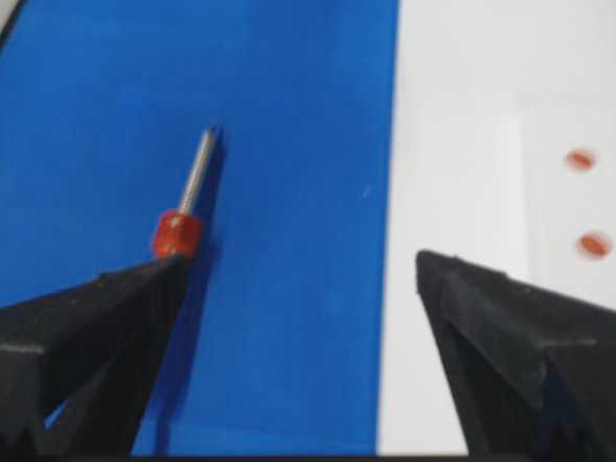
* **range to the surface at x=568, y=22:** 0.51 meters
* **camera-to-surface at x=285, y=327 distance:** 0.37 meters
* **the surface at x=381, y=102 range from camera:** 0.46 meters
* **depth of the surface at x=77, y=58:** 0.49 meters
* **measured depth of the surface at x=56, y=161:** 0.44 meters
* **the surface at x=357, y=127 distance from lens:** 0.45 meters
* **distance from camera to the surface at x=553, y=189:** 0.41 meters
